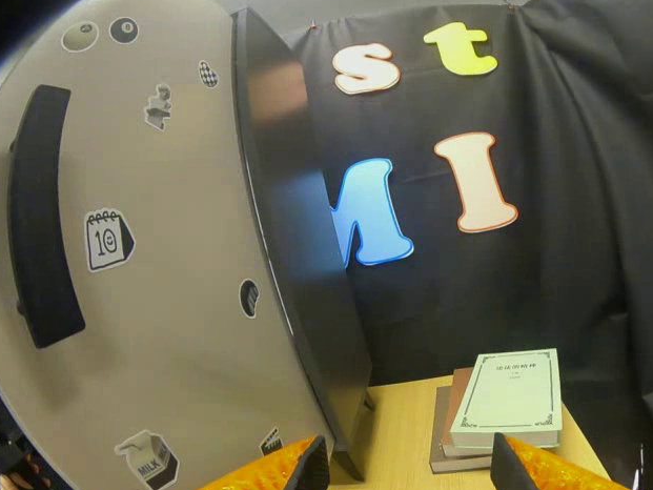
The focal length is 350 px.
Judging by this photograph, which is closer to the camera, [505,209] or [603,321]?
[603,321]

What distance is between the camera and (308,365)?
387 mm

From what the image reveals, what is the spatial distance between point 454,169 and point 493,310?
41.0 centimetres

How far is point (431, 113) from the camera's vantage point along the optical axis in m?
0.819

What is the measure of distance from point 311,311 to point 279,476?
0.340m

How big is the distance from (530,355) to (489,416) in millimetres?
193

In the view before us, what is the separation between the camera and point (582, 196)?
0.616m

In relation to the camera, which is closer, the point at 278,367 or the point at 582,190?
the point at 278,367

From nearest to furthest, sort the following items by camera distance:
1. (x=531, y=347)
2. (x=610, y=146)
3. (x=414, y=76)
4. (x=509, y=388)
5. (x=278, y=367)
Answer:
(x=278, y=367) → (x=509, y=388) → (x=610, y=146) → (x=531, y=347) → (x=414, y=76)

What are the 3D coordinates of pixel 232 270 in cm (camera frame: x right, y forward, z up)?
(-9.1, 31.6, -2.5)

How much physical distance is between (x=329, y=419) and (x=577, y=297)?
0.634 metres

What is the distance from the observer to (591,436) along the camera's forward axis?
499 millimetres

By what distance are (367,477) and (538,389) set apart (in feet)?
1.040

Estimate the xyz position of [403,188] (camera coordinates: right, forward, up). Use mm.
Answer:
(183, 814, 162)

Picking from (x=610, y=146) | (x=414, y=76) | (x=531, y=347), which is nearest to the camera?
(x=610, y=146)

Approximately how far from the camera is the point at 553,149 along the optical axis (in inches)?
26.72

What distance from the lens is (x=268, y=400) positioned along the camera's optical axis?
29.7 centimetres

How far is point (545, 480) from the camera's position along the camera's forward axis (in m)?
0.067

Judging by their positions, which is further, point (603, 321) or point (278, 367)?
point (603, 321)

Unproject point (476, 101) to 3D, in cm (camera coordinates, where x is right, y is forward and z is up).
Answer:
(37.2, 78.4, 46.7)

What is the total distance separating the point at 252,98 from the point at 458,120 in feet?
2.001

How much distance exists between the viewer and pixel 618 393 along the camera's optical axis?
477 millimetres

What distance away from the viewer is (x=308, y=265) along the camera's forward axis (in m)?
0.469
